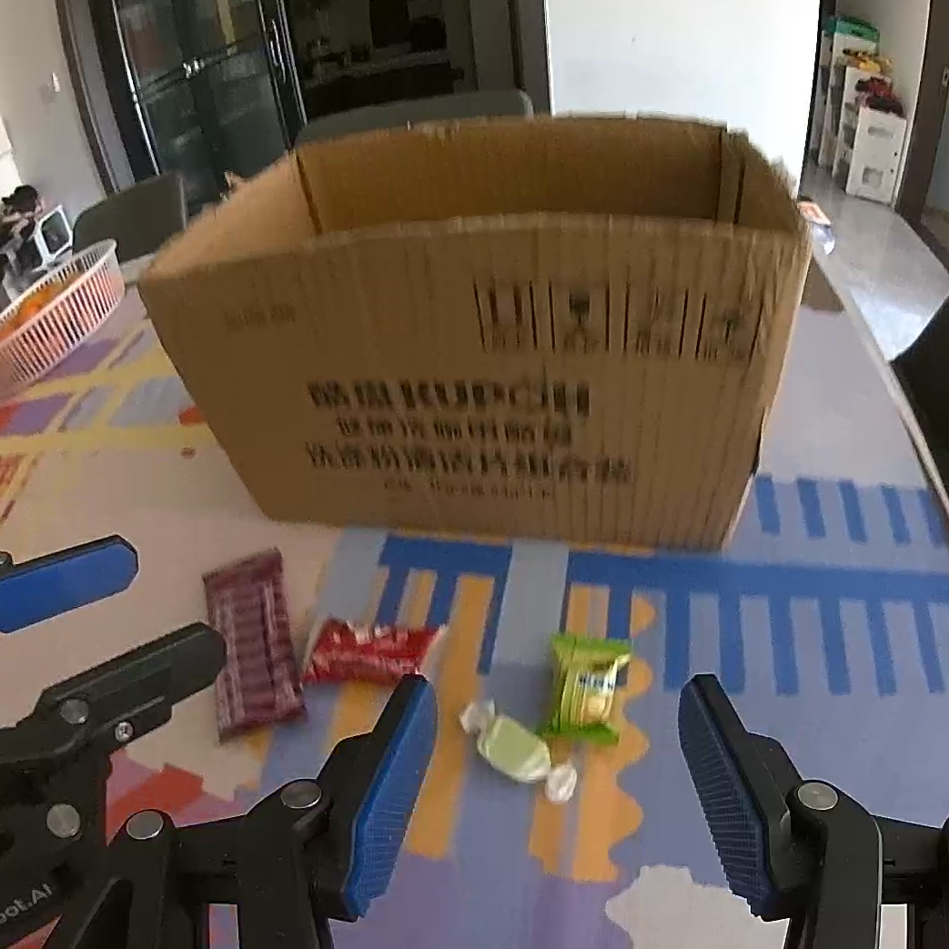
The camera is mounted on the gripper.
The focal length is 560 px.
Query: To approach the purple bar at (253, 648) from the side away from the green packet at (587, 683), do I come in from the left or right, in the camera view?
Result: left
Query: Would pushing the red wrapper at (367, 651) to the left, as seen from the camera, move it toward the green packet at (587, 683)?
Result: no
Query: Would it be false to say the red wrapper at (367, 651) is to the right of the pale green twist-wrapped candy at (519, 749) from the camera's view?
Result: yes
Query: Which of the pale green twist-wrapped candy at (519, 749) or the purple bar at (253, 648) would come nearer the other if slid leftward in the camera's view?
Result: the pale green twist-wrapped candy
